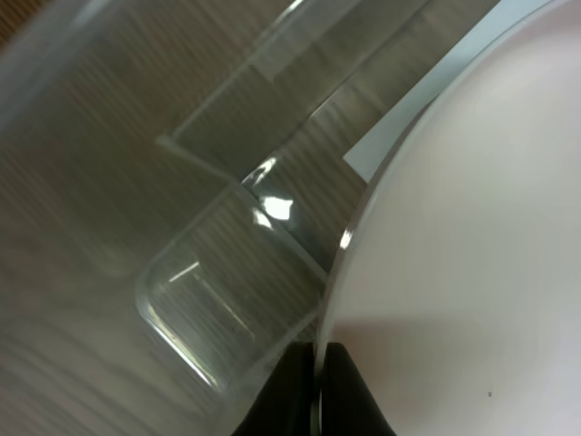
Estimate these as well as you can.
Given pixel 275,404 and pixel 132,374, return the one farther from the camera.
Pixel 132,374
Find the depth of pixel 249,183.
200 millimeters
How much distance separates the camera from pixel 125,117?
203 millimeters
Give me the depth of pixel 276,47.
195 millimeters
What is the Euclidean distance between pixel 125,117 and pixel 178,129?
26 millimeters
